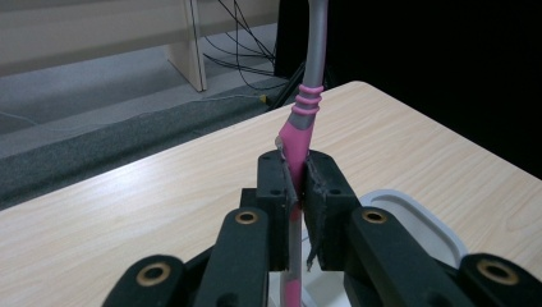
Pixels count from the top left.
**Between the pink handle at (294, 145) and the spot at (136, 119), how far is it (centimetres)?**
roughly 161 cm

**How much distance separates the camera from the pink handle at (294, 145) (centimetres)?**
roughly 10 cm

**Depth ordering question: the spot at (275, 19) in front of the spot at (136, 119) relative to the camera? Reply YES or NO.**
NO

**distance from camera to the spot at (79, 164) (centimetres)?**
roughly 125 cm

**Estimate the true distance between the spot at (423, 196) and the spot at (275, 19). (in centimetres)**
roughly 172 cm

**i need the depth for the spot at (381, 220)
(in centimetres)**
roughly 7 cm

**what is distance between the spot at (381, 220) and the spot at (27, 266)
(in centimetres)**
roughly 35 cm

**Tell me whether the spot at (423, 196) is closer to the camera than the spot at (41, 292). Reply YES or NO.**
NO

